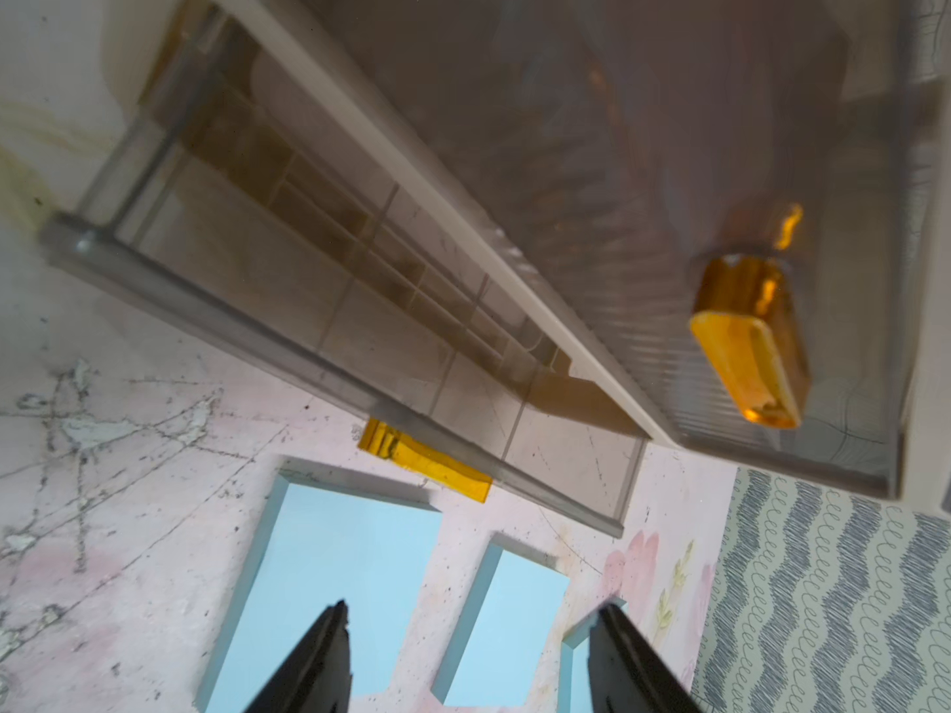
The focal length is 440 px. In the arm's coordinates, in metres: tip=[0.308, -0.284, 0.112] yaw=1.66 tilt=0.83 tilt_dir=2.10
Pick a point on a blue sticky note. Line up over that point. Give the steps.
Blue sticky note: at (337, 544)
Spot straight below the gripper: (299, 508)
Error right in the image ≈ 0.013 m
Error up in the image ≈ -0.018 m
Image right, in the arm's axes = (cos(yaw), sin(yaw)) = (cos(1.66), sin(1.66)) = (-0.089, 0.996)
Image up, in the arm's axes = (-sin(yaw), cos(yaw)) = (-0.996, -0.089)
Move = error right × image right + error up × image up = 0.013 × (-0.089, 0.996) + (-0.018) × (-0.996, -0.089) = (0.017, 0.015) m
Goal = tip + move = (0.308, -0.284) + (0.017, 0.015) = (0.325, -0.269) m
Distance to move = √(0.017² + 0.015²) = 0.023 m
Already lined up (within 0.02 m)? 0.023 ≥ 0.02, so no
